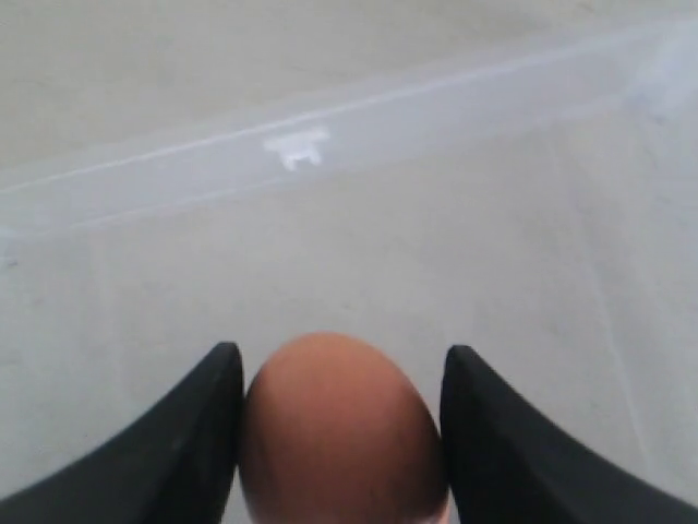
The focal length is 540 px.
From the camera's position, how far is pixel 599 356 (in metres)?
0.238

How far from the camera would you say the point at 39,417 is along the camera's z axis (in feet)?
0.871

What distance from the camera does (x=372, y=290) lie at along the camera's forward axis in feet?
0.841

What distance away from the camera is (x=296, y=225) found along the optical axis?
0.268m

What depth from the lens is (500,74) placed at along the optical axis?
0.268 meters

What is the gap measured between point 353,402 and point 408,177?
0.178 metres

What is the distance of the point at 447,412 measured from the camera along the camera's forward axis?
112 mm

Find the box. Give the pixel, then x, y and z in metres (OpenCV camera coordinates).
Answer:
[436,121], at (0.045, -0.059, 0.268)

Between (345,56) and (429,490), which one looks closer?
(429,490)

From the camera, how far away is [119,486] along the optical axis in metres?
0.067

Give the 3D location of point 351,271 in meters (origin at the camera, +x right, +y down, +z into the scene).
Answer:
(0.002, 0.015, 0.259)

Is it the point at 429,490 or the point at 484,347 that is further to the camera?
the point at 484,347

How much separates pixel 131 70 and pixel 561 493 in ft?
0.981

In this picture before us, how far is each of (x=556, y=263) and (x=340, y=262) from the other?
0.100m

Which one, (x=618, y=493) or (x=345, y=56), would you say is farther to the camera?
(x=345, y=56)

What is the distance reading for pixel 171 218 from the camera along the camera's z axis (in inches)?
10.89

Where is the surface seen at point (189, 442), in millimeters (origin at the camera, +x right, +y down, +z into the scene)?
(-24, 31, 82)

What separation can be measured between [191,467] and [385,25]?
0.820 ft
